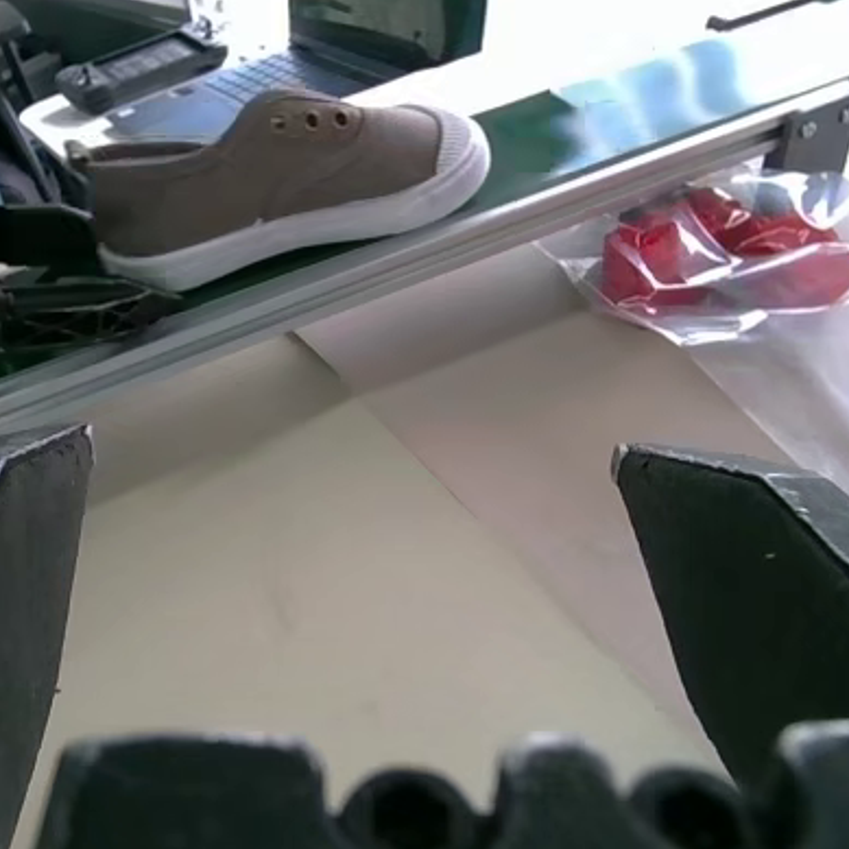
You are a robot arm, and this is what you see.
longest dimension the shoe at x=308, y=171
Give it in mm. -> 159
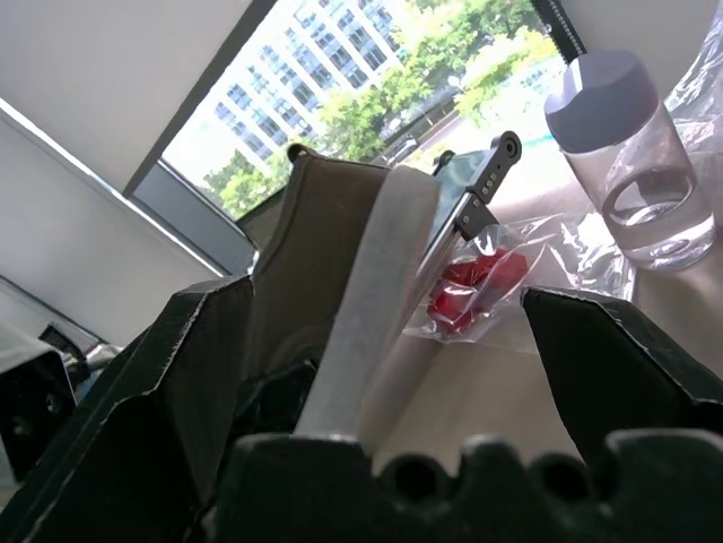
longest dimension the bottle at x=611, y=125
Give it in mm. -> 157
